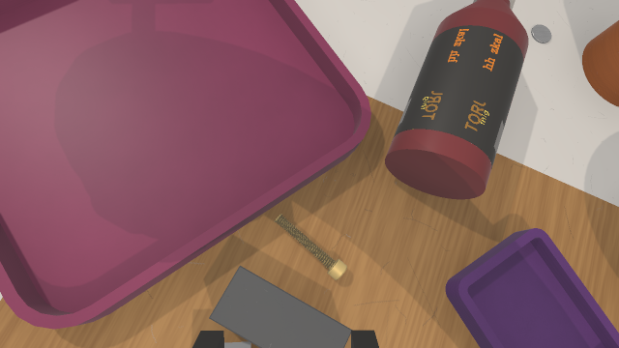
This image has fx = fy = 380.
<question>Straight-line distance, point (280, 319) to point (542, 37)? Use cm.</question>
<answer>33 centimetres</answer>
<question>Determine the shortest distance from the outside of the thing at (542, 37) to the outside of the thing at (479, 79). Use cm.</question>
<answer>5 centimetres</answer>
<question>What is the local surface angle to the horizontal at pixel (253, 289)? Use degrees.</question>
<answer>0°</answer>
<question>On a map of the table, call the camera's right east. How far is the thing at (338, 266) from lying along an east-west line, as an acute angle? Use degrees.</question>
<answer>40°</answer>
